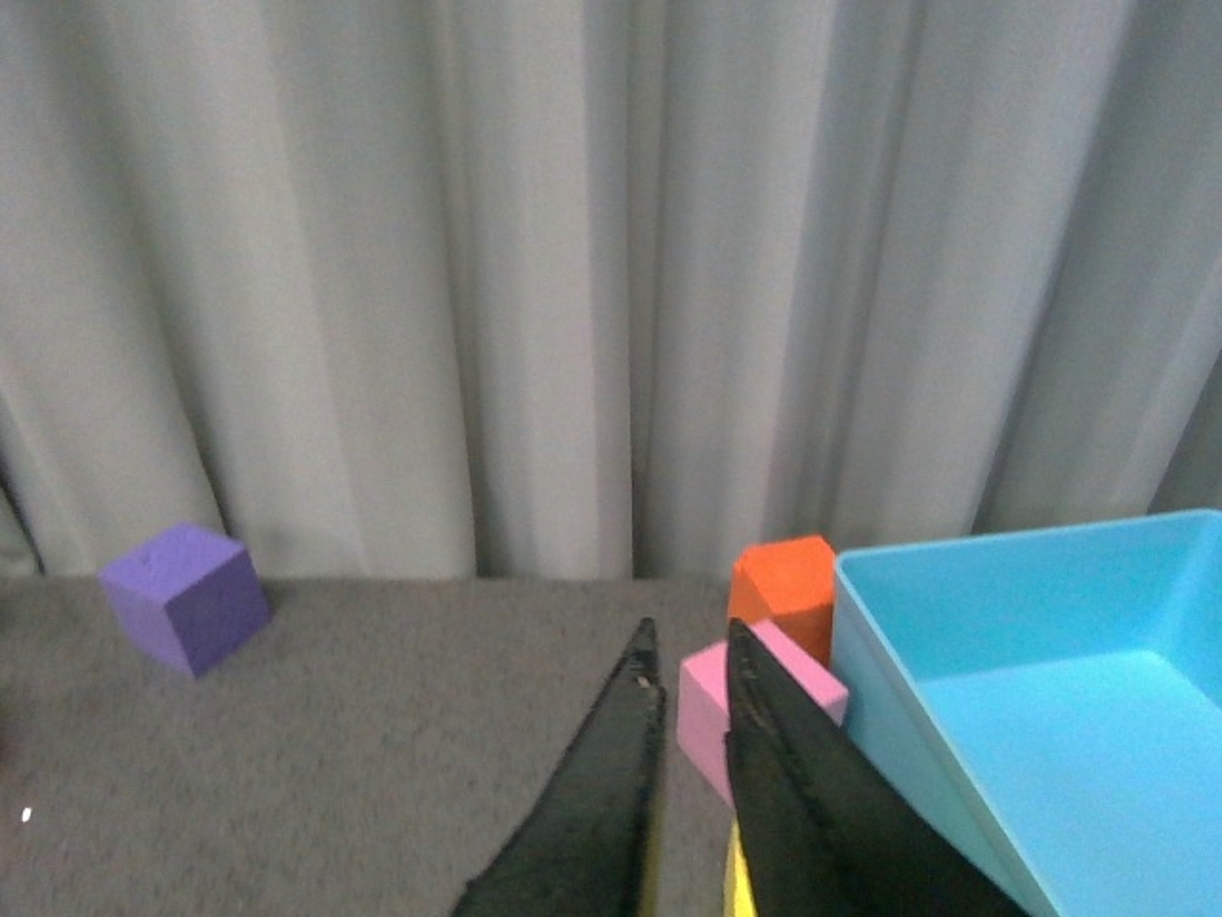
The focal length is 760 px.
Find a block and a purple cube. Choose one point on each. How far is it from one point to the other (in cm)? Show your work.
Block: at (783, 581), depth ≈ 43.9 cm
Purple cube: at (184, 593), depth ≈ 43.6 cm
Difference in the image plane ≈ 34.6 cm
Depth difference = 43.9 - 43.6 = 0.3 cm
Straight-line distance = sqrt(difference in the image plane^2 + depth difference^2) = sqrt(34.6^2 + 0.3^2) = 34.6 cm
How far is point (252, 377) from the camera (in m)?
0.477
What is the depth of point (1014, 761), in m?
0.400
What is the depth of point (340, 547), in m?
0.534
